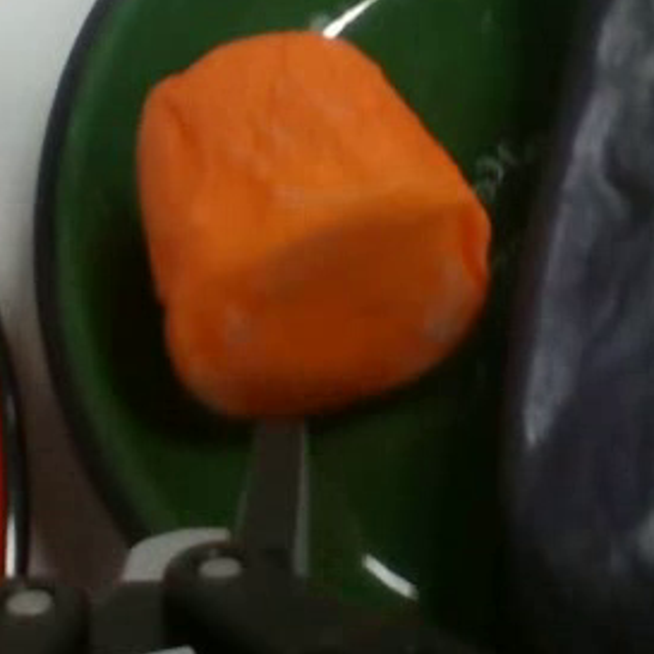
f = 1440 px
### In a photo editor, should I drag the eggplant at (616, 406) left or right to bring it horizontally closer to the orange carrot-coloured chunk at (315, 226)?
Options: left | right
left

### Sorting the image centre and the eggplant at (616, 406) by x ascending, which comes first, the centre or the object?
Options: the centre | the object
the centre

